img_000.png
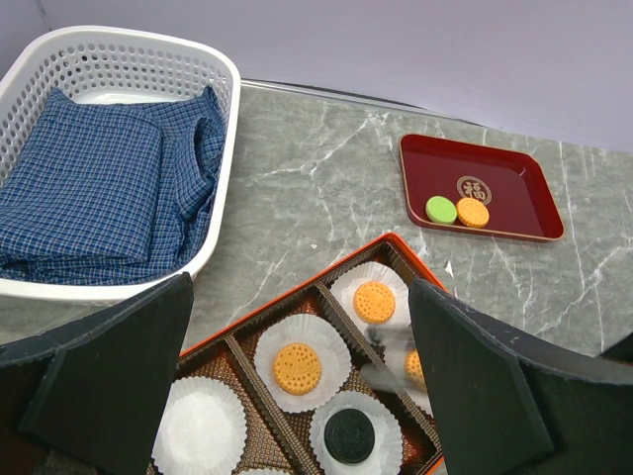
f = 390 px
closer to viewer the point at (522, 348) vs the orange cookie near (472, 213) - the point at (522, 348)
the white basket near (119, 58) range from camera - 50 centimeters
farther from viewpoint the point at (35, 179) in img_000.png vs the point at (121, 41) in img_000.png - the point at (121, 41) in img_000.png
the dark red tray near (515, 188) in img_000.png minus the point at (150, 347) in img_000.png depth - 48 centimeters
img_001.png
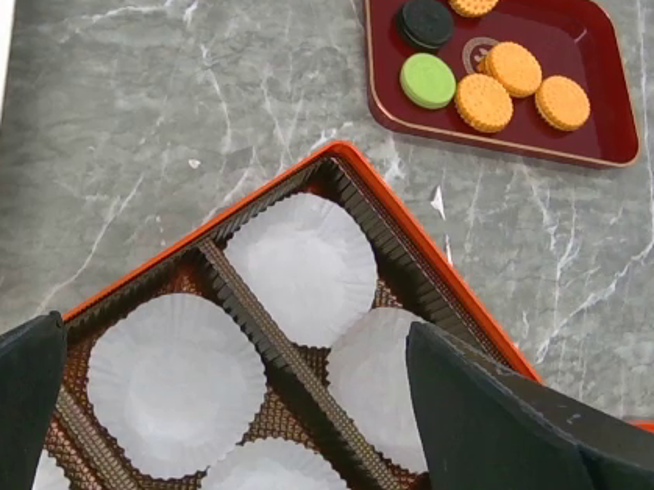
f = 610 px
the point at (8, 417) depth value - 11 centimeters
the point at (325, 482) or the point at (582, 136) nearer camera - the point at (325, 482)
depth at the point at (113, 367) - 31 centimeters
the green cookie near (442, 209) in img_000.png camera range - 53 centimeters
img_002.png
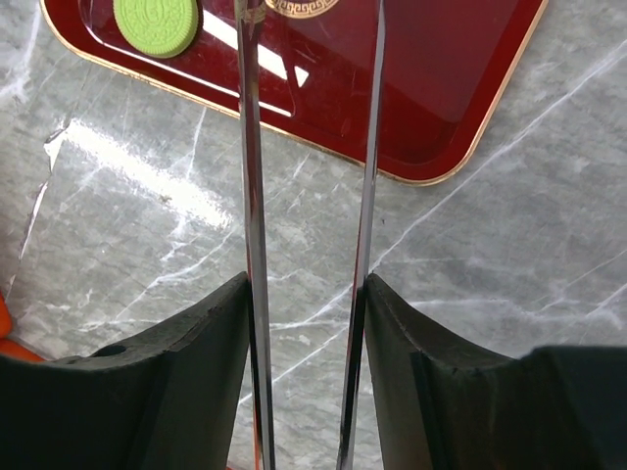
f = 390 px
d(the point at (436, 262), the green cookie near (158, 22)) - 21 centimeters
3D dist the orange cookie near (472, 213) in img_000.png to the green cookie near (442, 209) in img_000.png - 4 centimeters
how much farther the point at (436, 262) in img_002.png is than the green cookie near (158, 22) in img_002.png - 4 centimeters
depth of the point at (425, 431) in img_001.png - 13 centimeters
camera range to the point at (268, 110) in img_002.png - 22 centimeters
